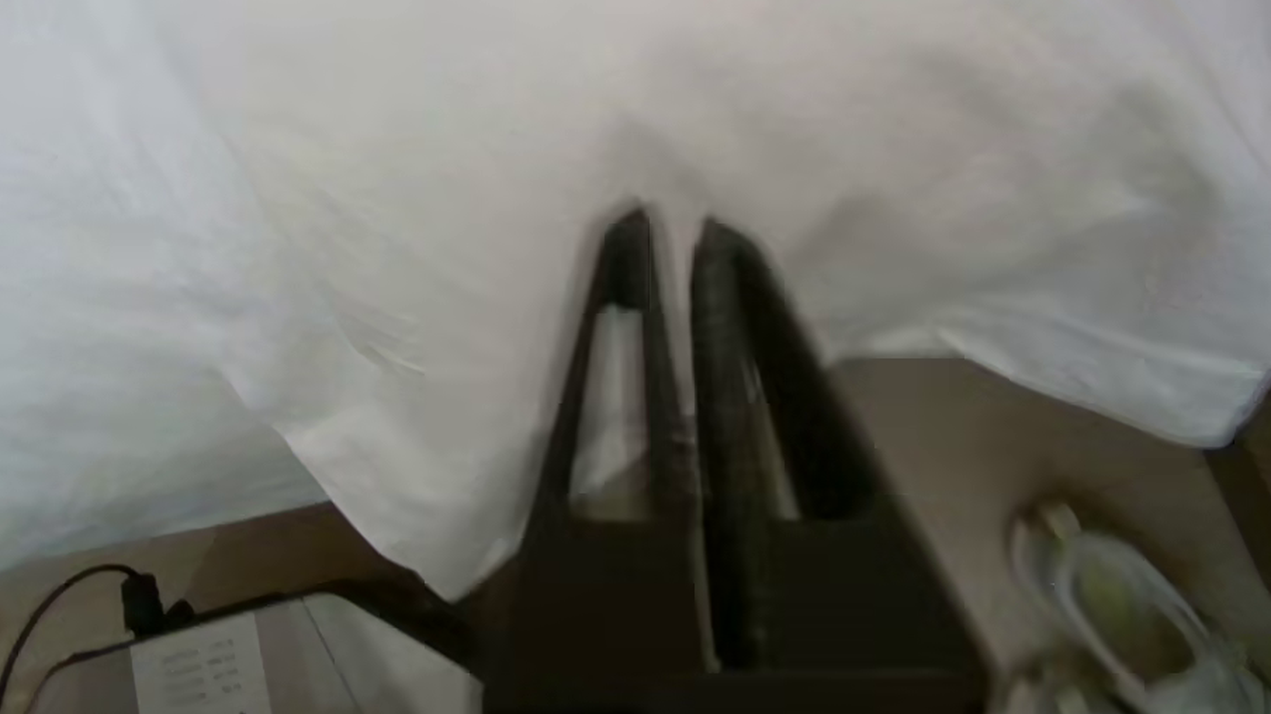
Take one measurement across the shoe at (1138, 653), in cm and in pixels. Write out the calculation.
Physical size ~ 9.3 cm
Edge pixels: (1108, 680), (1192, 608)
Size in the image = sqrt((1192 - 1108)**2 + (680 - 608)**2) = 111 px
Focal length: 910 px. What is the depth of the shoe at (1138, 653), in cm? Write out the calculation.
Distance = focal length * physical size / size in the image = 910 * 9.3 / 111 = 76.2 cm
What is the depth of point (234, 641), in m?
0.63
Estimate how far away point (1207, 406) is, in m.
0.36
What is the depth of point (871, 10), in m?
0.25
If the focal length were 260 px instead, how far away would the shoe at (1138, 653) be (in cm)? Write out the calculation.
Distance = focal length * physical size / size in the image = 260 * 9.3 / 111 = 21.8 cm
